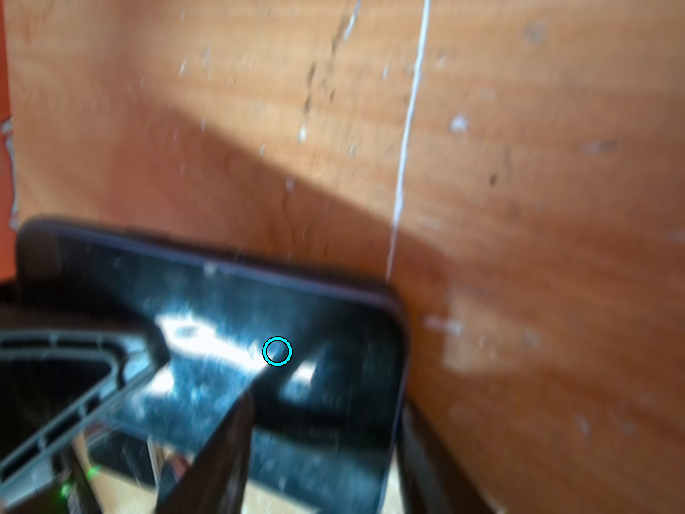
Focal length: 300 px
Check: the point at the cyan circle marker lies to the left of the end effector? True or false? true
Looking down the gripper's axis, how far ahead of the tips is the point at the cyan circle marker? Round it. approx. 1 cm
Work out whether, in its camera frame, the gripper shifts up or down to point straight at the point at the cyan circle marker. up
